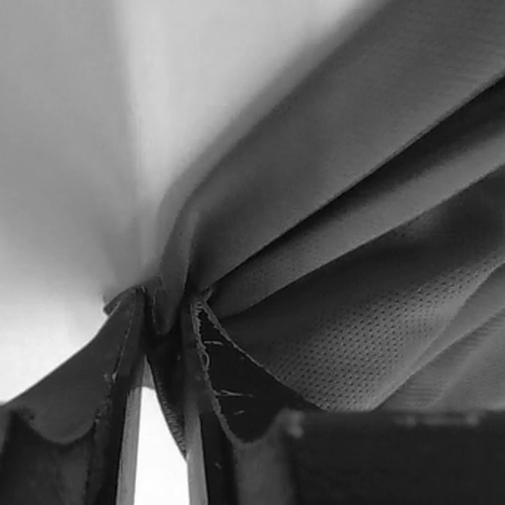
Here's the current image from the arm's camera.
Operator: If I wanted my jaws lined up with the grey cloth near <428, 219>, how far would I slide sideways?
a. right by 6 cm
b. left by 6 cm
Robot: a
